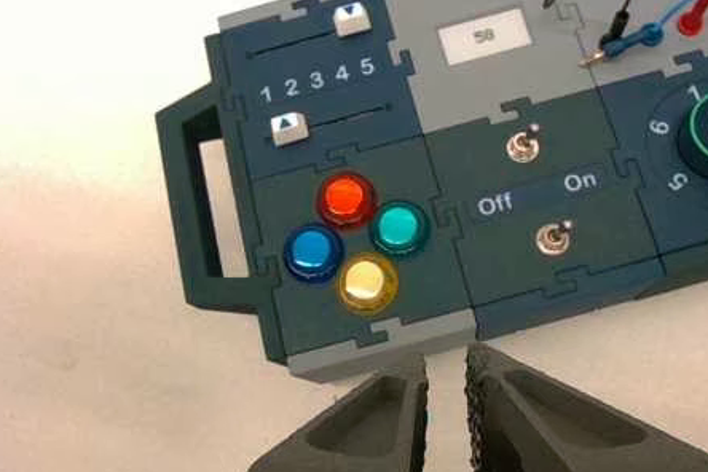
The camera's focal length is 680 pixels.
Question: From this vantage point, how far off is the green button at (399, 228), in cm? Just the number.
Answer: 35.3

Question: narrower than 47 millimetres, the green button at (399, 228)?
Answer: Yes

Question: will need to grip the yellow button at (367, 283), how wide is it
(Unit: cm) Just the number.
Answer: 3.0

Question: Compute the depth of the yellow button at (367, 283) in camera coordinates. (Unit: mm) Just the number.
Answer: 346

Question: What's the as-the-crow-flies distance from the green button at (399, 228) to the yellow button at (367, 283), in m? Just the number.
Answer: 0.033

